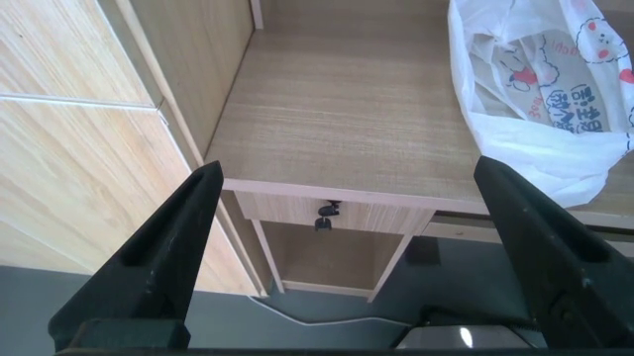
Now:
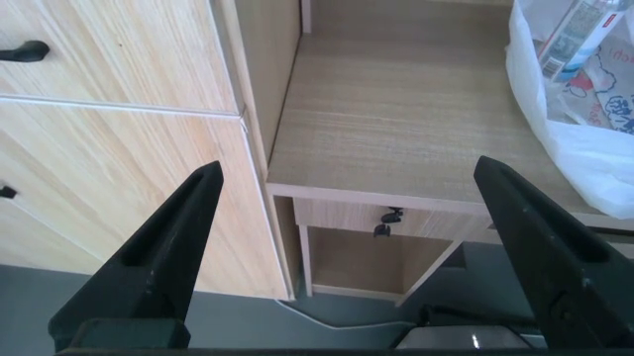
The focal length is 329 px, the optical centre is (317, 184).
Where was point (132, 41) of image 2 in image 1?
[30, 31]
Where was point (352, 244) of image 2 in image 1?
[323, 241]
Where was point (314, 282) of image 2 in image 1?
[284, 278]
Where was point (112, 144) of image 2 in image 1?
[43, 137]
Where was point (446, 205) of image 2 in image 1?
[377, 197]
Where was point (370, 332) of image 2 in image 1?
[342, 328]
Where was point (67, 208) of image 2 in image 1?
[19, 203]
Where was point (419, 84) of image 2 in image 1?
[365, 79]
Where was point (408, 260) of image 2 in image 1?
[376, 256]
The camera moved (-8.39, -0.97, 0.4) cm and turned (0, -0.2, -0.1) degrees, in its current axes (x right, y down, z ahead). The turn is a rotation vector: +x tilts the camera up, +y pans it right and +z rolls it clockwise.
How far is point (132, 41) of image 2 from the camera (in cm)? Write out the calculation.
Same point in image 1: (30, 31)
Lens distortion: small
Without the rotation = (30, 31) rotated by (0, 0.2, 0.1) degrees = (32, 31)
Parallax in x = 32 − 132 = -100 px
Pixels from centre = 32 − 317 = -285 px
Depth = (focal length × move right − pixels from centre × move ahead) ÷ parallax = (329 × (-8.39) − (-285) × 0.4) ÷ (-100) = (-2760.31 − (-114)) ÷ (-100) = -2646.31 ÷ (-100) = 26.5 cm
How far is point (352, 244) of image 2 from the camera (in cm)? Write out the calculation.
Same point in image 1: (323, 241)
Lens distortion: small
Without the rotation = (323, 241) rotated by (0, 0.2, 0.1) degrees = (324, 241)
Parallax in x = 324 − 352 = -28 px
Pixels from centre = 324 − 317 = 7 px
Depth = (focal length × move right − pixels from centre × move ahead) ÷ parallax = (329 × (-8.39) − 7 × 0.4) ÷ (-28) = (-2760.31 − 2.8) ÷ (-28) = -2763.11 ÷ (-28) = 98.7 cm
